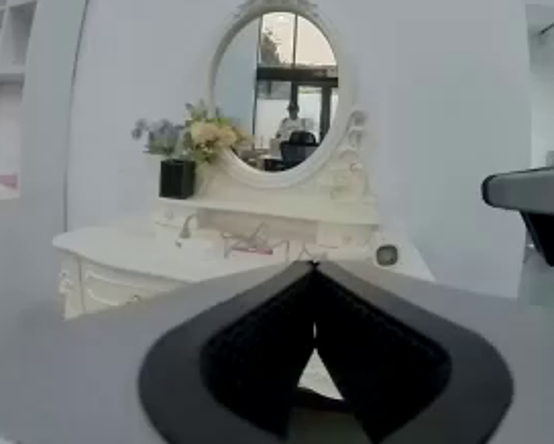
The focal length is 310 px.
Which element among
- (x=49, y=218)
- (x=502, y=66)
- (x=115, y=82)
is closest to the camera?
(x=502, y=66)

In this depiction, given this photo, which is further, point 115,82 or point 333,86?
point 115,82

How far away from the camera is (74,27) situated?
1147mm

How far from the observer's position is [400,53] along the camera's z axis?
0.85 m

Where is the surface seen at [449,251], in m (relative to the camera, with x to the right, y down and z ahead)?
(0.571, 0.128, 0.979)

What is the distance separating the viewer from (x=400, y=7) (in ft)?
2.64

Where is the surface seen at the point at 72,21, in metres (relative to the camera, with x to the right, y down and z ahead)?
(-1.026, -0.864, 1.124)

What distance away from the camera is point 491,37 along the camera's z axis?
76.3 centimetres

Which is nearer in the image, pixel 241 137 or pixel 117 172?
pixel 241 137

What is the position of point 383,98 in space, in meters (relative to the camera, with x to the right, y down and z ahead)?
(0.351, -0.389, 0.901)

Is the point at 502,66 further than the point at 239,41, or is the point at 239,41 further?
the point at 239,41

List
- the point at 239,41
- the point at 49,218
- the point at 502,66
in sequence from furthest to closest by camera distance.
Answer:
the point at 49,218 > the point at 239,41 > the point at 502,66

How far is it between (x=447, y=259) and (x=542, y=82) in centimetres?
344.1

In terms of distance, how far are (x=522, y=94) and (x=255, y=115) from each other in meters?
0.98

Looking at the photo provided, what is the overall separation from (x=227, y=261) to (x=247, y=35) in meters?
0.81

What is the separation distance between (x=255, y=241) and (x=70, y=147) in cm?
107.7

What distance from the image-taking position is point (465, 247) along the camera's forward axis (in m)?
0.96

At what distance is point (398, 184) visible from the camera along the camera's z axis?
95.9 cm

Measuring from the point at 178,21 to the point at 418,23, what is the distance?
0.94 m

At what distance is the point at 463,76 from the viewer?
0.82 metres

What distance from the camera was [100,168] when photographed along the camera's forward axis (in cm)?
130.4

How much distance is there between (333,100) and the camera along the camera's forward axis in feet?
3.28

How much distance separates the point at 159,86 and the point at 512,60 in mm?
1353
